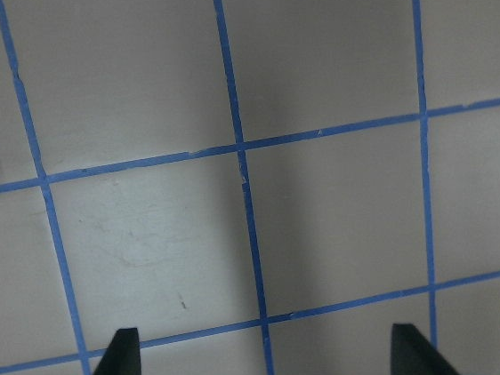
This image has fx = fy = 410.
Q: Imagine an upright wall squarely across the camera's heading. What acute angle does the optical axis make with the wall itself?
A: 14 degrees
